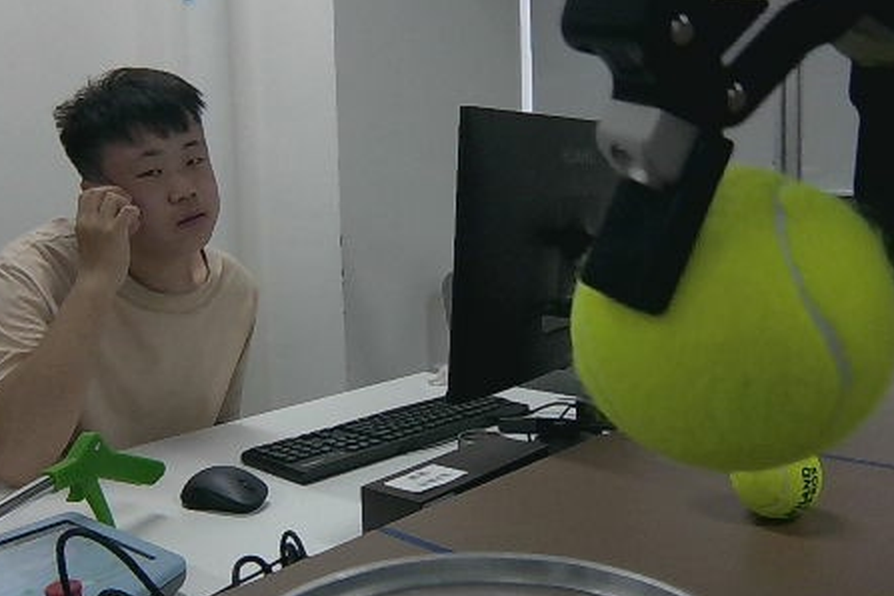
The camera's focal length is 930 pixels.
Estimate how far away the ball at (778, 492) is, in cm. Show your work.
Physical size ~ 6.3 cm
Endpoints: (740, 500), (822, 483)
Size in the image = sqrt((822 - 740)**2 + (500 - 483)**2) = 84 px
Distance = focal length * physical size / size in the image = 930 * 6.3 / 84 = 69.8 cm
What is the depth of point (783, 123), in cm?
125.4
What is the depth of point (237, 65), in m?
2.51
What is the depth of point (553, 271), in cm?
112.5
